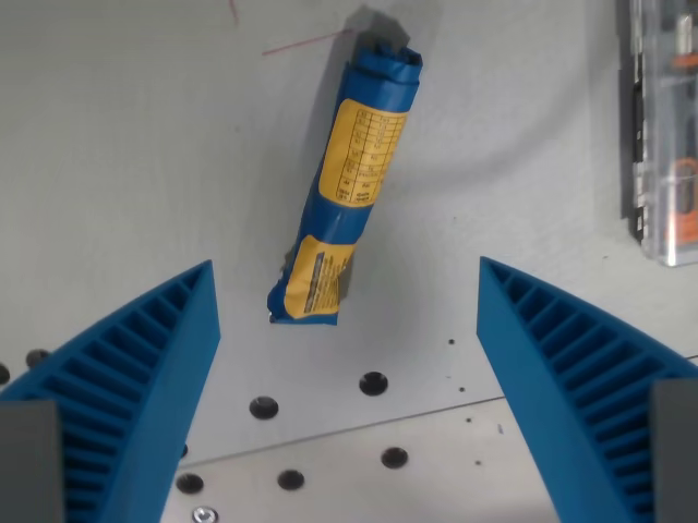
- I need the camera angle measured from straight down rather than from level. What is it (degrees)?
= 26
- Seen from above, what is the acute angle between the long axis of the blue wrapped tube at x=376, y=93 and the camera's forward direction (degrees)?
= 21
